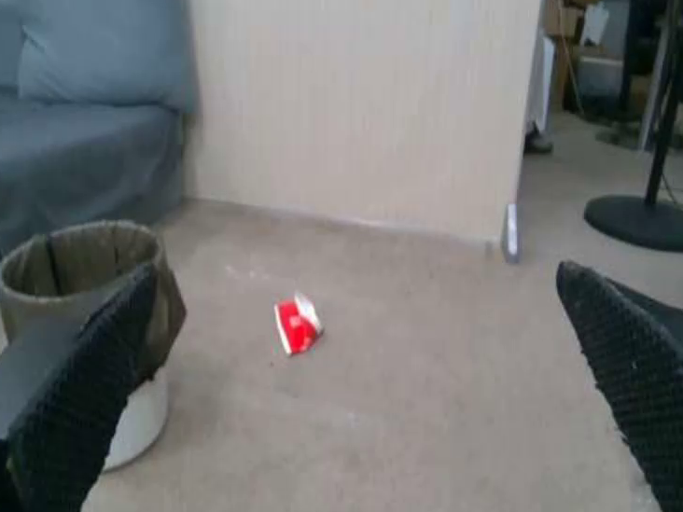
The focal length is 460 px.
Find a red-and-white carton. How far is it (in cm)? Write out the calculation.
Position in the image: (297, 325)
Edges: (277, 332), (317, 316)
Span in pixels = √((317 - 277)² + (332 - 316)²) = 43 px
Physical span ≈ 10.1 cm
Depth = focal length × physical span / span in pixels = 460 × 10.1 / 43 = 108.0 cm
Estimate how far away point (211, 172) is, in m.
1.838
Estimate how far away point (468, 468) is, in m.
0.783
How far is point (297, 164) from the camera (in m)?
1.717
